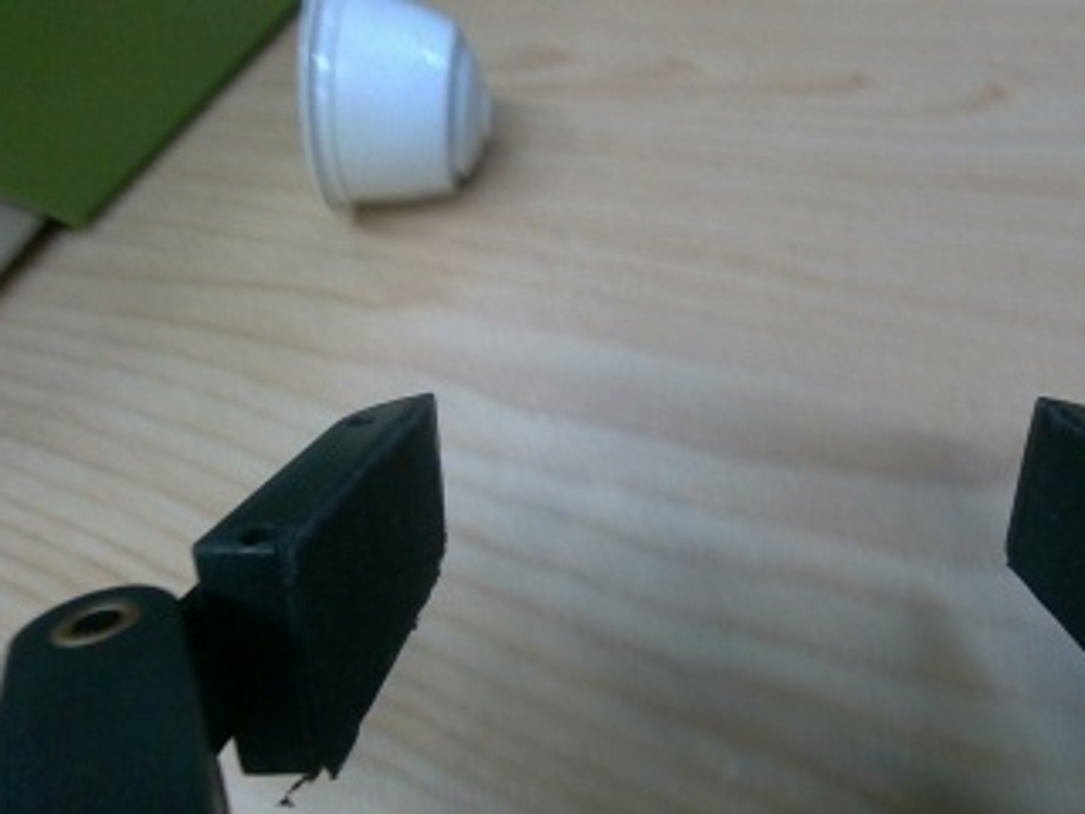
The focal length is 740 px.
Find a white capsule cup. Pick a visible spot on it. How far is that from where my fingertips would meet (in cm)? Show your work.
Where the fingertips would meet: at (711, 449), depth ≈ 11.2 cm
White capsule cup: at (398, 110), depth ≈ 16.1 cm
Forward = object depth − fingertip depth = 16.1 − 11.2 = 4.9 cm
Right of the fingertips ≈ -6.5 cm
Down from the fingertips ≈ -7.1 cm
Distance = √(forward² + right² + down²) = √(4.9² + (-6.5)² + (-7.1)²) = 10.8 cm
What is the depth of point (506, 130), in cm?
19.6
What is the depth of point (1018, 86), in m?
0.179
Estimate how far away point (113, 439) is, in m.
0.156
